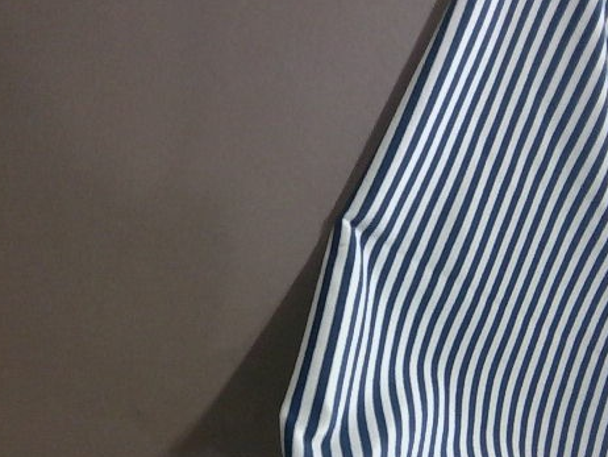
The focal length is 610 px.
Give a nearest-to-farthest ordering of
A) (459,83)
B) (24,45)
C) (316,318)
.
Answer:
(24,45)
(316,318)
(459,83)

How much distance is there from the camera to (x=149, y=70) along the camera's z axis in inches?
7.72

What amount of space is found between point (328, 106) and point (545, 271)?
0.114 meters

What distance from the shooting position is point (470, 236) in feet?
0.788

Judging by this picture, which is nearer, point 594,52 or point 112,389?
point 112,389

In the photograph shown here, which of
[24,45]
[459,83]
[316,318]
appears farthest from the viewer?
[459,83]

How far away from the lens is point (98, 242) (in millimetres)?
191

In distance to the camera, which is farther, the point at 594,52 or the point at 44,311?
the point at 594,52

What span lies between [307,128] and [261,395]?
0.309 feet

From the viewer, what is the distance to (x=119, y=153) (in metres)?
0.193

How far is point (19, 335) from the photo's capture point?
0.184 metres

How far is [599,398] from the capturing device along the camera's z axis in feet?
0.878

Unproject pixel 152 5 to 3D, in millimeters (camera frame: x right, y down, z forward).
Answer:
(-49, -71, 197)

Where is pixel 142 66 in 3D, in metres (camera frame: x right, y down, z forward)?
(-0.051, -0.052, 0.195)

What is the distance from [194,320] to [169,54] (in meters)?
0.087

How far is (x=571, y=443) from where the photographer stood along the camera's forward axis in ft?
0.868

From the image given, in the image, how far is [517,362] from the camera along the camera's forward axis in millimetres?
254

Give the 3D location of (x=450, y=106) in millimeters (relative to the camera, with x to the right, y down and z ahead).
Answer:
(54, -45, 236)

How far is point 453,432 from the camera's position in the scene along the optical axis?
0.790 ft

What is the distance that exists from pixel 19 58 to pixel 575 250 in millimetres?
219

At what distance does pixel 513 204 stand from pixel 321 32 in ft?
0.330

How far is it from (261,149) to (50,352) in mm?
95

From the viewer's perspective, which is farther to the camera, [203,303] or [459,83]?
[459,83]
